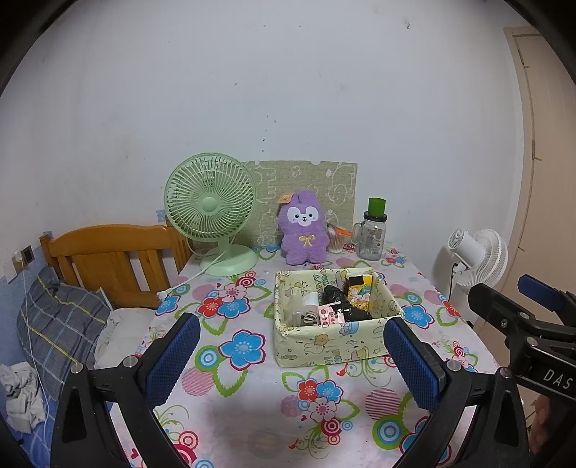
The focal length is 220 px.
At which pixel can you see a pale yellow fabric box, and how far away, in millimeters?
[334,347], 299 millimeters

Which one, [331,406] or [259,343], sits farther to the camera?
[259,343]

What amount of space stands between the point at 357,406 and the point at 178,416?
10.38 inches

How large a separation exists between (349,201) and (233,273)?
0.44 metres

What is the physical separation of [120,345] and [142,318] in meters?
0.11

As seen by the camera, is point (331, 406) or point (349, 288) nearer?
point (331, 406)

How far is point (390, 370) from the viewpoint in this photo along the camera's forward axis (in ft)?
1.00

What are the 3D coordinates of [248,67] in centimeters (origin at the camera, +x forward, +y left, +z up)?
(49.3, 12.7, 56.2)

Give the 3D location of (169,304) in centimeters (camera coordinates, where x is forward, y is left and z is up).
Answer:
(46.1, 28.9, -12.4)

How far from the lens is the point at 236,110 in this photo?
1.824 feet

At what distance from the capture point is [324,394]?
0.28 metres

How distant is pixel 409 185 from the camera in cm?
70.3

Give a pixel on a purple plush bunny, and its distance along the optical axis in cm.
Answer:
(303,229), 61.9 cm

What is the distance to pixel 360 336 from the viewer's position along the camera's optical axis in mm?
294

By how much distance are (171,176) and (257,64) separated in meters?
0.45

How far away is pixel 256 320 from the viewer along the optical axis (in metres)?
0.43

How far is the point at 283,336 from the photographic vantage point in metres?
0.28

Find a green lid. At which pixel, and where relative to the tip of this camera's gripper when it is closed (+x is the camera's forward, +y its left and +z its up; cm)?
[377, 207], offset (46.3, -24.8, 16.3)

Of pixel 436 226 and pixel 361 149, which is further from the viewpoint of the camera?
pixel 436 226

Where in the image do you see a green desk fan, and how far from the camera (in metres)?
(212,215), 0.466 metres

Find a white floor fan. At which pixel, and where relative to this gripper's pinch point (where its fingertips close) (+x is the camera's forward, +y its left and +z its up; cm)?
(477,259), offset (50.2, -72.4, 0.4)

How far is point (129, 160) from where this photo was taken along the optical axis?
569mm
